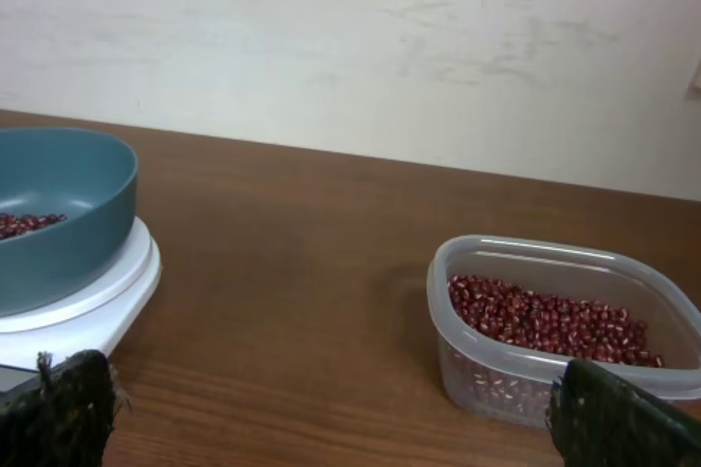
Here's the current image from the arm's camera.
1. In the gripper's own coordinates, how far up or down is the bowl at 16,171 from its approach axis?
down 2.1 inches
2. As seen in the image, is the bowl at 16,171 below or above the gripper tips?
above
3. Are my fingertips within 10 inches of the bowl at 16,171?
no
